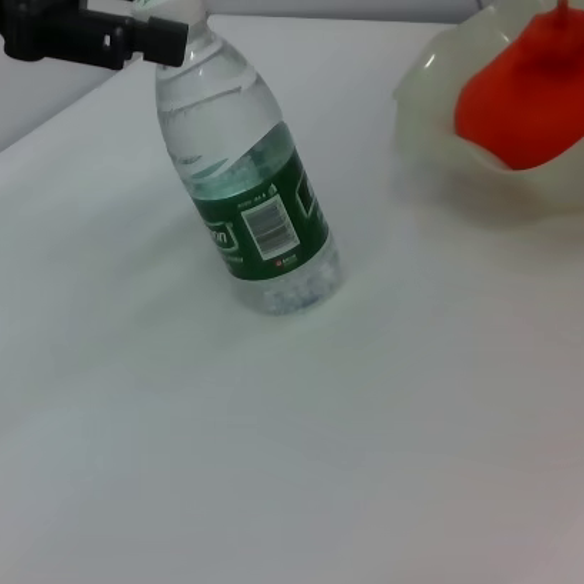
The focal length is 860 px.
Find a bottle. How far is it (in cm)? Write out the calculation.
Pixel: (234, 157)
Edges: (175, 169), (285, 124)
Apparent span = √((285 − 175)² + (169 − 124)²) = 119 px
Actual span ≈ 5.8 cm
Depth = focal length × actual span ÷ apparent span = 860 × 5.8 ÷ 119 = 41.9 cm
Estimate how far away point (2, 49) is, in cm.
89.2
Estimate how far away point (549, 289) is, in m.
0.399
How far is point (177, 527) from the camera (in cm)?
38.3
